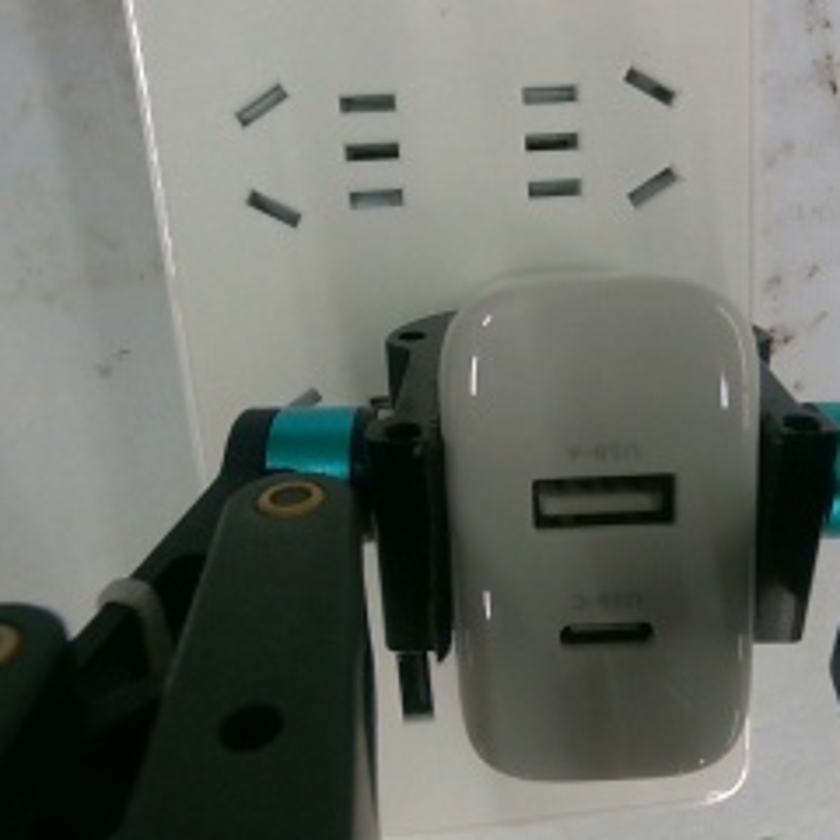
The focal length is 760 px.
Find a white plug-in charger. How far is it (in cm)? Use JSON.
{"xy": [596, 365], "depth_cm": 8.1}
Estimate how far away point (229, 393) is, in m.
0.11
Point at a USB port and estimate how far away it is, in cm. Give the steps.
Position in the image: (631, 498)
Opposite edges: (533, 504), (673, 498)
Size in pixels = √((673 − 533)² + (504 − 498)²) = 140 px
Real size ≈ 1.5 cm
Distance = focal length × real size / size in pixels = 760 × 1.5 / 140 = 8.1 cm
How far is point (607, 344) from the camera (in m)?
0.08
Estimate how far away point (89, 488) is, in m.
0.14
